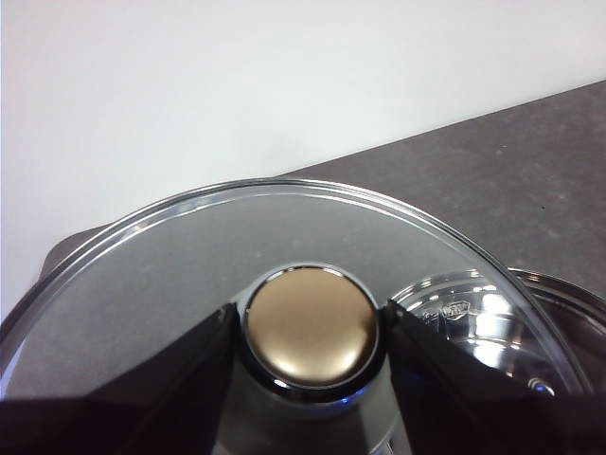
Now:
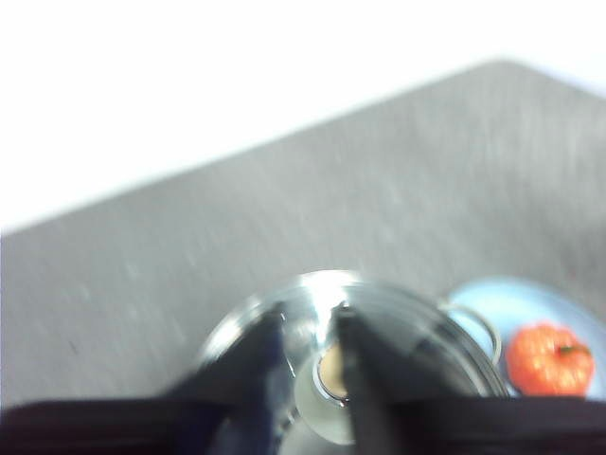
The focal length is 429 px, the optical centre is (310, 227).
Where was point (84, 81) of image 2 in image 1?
[274, 78]
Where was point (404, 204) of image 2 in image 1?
[572, 202]
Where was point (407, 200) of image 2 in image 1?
[576, 198]
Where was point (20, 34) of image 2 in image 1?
[231, 38]
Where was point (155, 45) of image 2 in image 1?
[334, 45]
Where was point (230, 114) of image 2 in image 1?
[392, 108]
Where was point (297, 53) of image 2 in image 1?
[465, 48]
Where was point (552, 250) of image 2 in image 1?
out of view
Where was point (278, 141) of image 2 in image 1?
[436, 136]
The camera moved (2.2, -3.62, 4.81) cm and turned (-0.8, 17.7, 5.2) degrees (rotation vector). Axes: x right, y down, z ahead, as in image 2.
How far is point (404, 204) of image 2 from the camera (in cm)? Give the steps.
Same point in image 1: (572, 202)
Lens distortion: small
Corrected for the turn = (572, 202) rotated by (0.8, -17.7, -5.2) degrees = (412, 184)
Shift in y = 184 - 204 = -20 px
Pixels from centre = 184 - 227 = -43 px
Depth = (focal length * move down - pixels from centre * move ahead) / shift = (429 * (-3.62) - (-43) * 4.81) / (-20) = (-1552.98 - (-206.83)) / (-20) = -1346.15 / (-20) = 67.3 cm
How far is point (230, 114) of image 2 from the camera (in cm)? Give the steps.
Same point in image 1: (392, 108)
Lens distortion: small
Corrected for the turn = (392, 108) rotated by (0.8, -17.7, -5.2) degrees = (247, 101)
Shift in x = 247 - 230 = 17 px
Pixels from centre = 247 - 310 = -63 px
Depth = (focal length * move right - pixels from centre * move ahead) / shift = (429 * 2.2 - (-63) * 4.81) / 17 = (943.8 - (-303.03)) / 17 = 1246.83 / 17 = 73.3 cm
